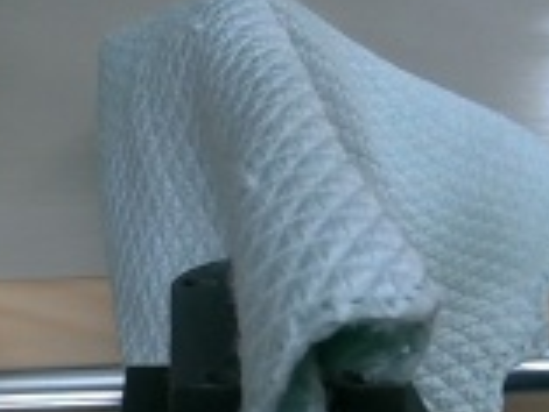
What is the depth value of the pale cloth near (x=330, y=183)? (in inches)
3.3
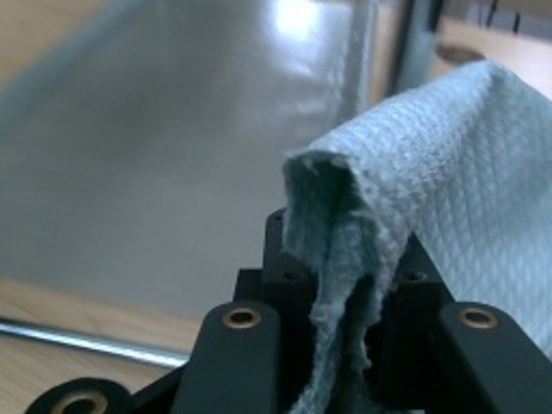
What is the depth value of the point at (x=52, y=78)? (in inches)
14.8
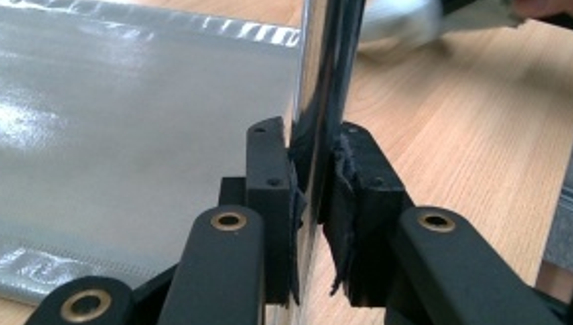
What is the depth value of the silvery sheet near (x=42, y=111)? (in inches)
9.9
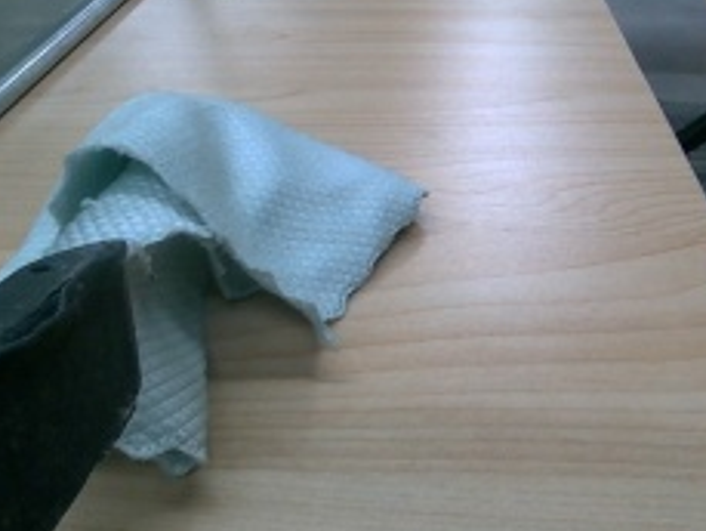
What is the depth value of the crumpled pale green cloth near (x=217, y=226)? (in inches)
6.2
